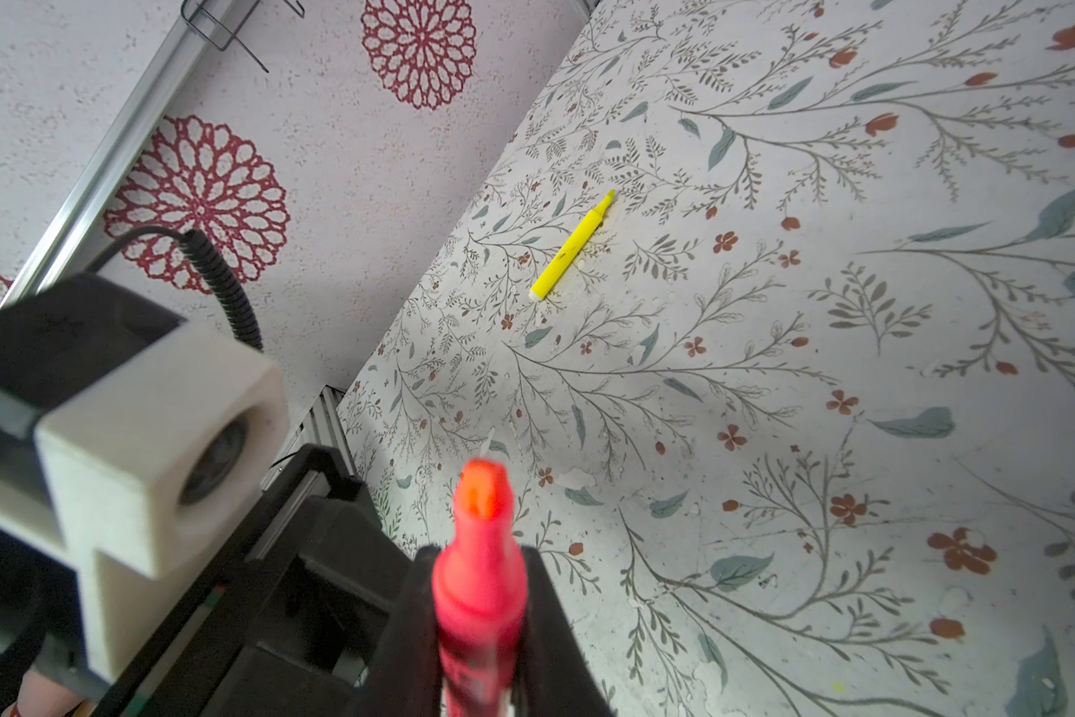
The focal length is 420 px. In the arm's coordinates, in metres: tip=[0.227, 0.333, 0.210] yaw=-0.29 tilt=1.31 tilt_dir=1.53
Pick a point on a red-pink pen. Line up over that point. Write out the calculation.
Red-pink pen: at (481, 588)
Spot straight below the gripper: (474, 571)
Gap right in the picture ≈ 0.020 m
Gap up in the picture ≈ -0.010 m
Picture right, in the arm's axes = (cos(yaw), sin(yaw)) = (cos(-0.29), sin(-0.29)) = (0.958, -0.286)
Picture up, in the arm's axes = (-sin(yaw), cos(yaw)) = (0.286, 0.958)
Move = gap right · picture right + gap up · picture up = 0.020 · (0.958, -0.286) + (-0.010) · (0.286, 0.958) = (0.016, -0.015) m
Target = tip + move = (0.227, 0.333) + (0.016, -0.015) = (0.243, 0.318) m
Length of the move = √(0.016² + (-0.015)²) = 0.022 m
Lined up already (within 0.02 m)? 0.022 ≥ 0.02, so no
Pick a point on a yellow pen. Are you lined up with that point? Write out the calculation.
Yellow pen: at (580, 235)
Spot straight below the gripper: (474, 571)
Gap right in the picture ≈ -0.017 m (measured parallel to the ground, though from here the point appears right of the landing spot)
Gap up in the picture ≈ 0.309 m
Picture right, in the arm's axes = (cos(yaw), sin(yaw)) = (cos(-0.29), sin(-0.29)) = (0.958, -0.286)
Picture up, in the arm's axes = (-sin(yaw), cos(yaw)) = (0.286, 0.958)
Move = gap right · picture right + gap up · picture up = -0.017 · (0.958, -0.286) + 0.309 · (0.286, 0.958) = (0.072, 0.301) m
Target = tip + move = (0.227, 0.333) + (0.072, 0.301) = (0.299, 0.634) m
Length of the move = √(0.072² + 0.301²) = 0.309 m
Lined up (within 0.02 m)? 0.309 ≥ 0.02, so no
